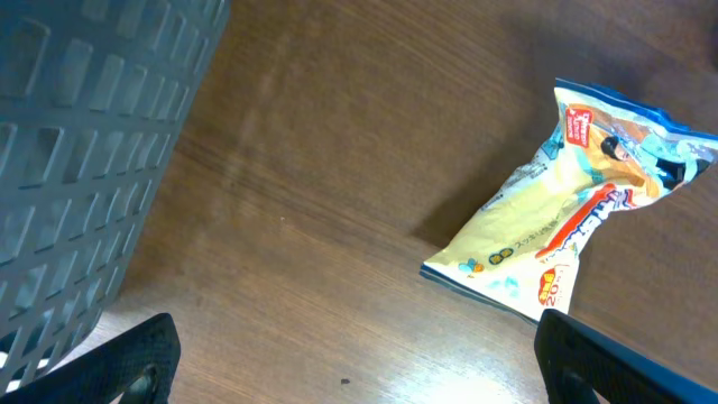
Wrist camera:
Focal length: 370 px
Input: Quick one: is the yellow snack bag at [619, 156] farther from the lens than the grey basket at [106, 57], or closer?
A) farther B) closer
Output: A) farther
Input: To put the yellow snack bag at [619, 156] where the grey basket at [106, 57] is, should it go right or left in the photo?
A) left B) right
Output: A) left
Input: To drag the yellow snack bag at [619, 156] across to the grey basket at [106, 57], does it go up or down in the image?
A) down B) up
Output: B) up
